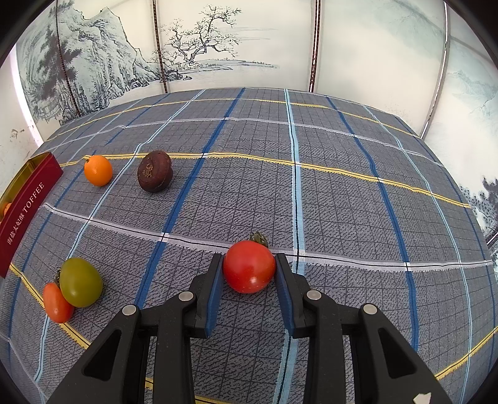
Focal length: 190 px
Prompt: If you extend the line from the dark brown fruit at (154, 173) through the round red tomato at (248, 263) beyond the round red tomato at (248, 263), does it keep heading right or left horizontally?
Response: right

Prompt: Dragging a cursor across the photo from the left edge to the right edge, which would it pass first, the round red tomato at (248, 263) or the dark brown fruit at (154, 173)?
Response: the dark brown fruit

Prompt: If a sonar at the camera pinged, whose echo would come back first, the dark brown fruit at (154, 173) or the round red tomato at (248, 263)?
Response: the round red tomato

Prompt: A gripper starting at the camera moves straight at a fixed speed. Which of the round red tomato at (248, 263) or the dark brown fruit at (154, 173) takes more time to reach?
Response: the dark brown fruit

